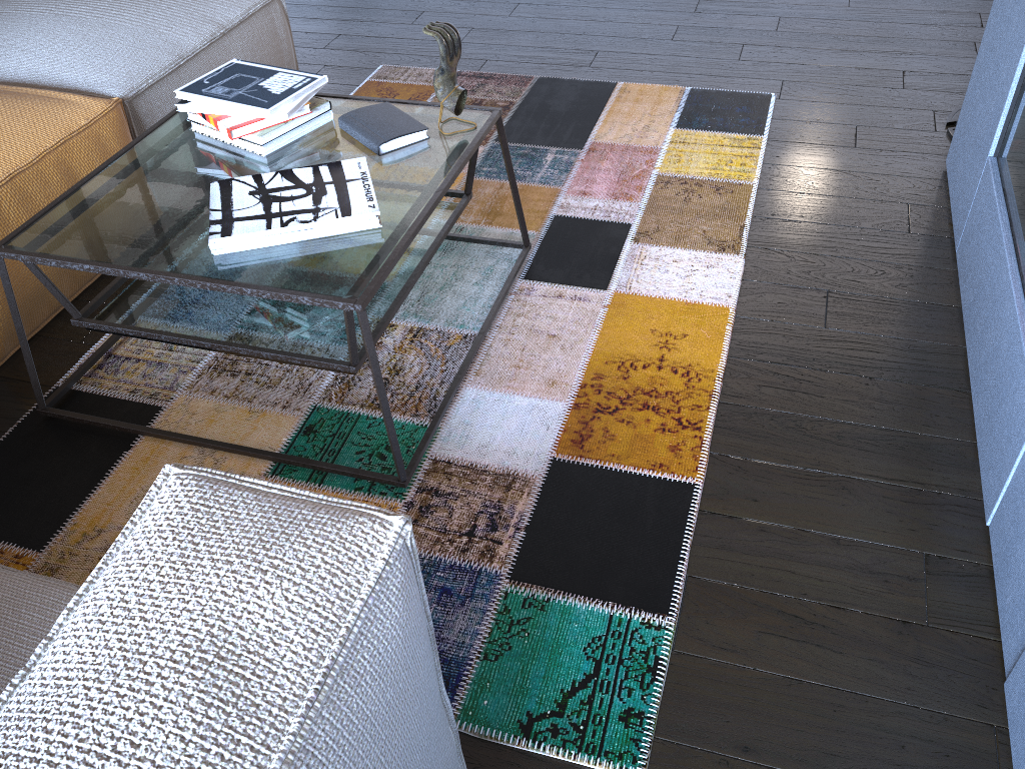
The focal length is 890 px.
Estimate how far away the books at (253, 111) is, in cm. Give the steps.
Opposite edges: (176, 99), (323, 86)
Actual size ≈ 32.1 cm
Size in pixels = √((323 - 176)² + (99 - 86)²) = 148 px
Distance from the camera = focal length · actual size / size in pixels = 890 · 32.1 / 148 = 193.0 cm
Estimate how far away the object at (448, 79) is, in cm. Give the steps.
Opposite edges: (438, 22), (458, 132)
Actual size ≈ 23.5 cm
Size in pixels = √((458 - 438)² + (132 - 22)²) = 112 px
Distance from the camera = focal length · actual size / size in pixels = 890 · 23.5 / 112 = 186.7 cm
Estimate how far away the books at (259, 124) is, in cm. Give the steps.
Opposite edges: (192, 122), (331, 106)
Actual size ≈ 31.0 cm
Size in pixels = √((331 - 192)² + (122 - 106)²) = 140 px
Distance from the camera = focal length · actual size / size in pixels = 890 · 31.0 / 140 = 197.1 cm
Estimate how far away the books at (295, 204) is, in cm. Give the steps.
Opposite edges: (209, 228), (377, 201)
Actual size ≈ 32.4 cm
Size in pixels = √((377 - 209)² + (228 - 201)²) = 170 px
Distance from the camera = focal length · actual size / size in pixels = 890 · 32.4 / 170 = 169.6 cm
